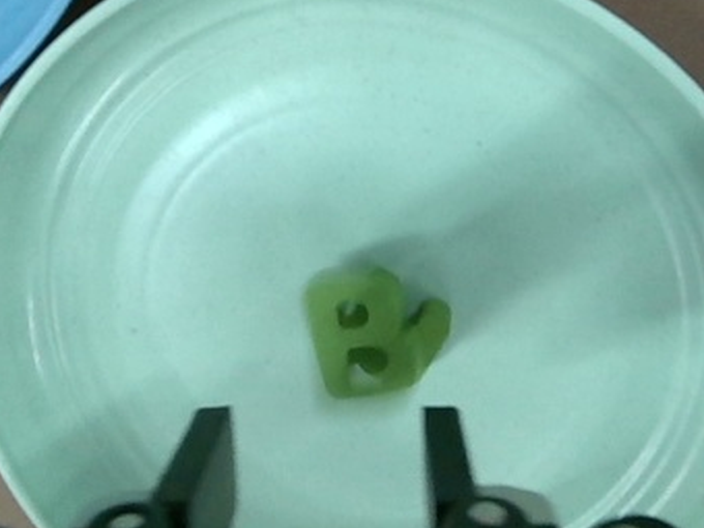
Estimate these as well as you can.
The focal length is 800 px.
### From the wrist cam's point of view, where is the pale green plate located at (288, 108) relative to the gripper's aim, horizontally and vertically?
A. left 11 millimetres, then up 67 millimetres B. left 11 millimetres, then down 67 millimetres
A.

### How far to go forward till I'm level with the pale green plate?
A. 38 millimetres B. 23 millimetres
A.

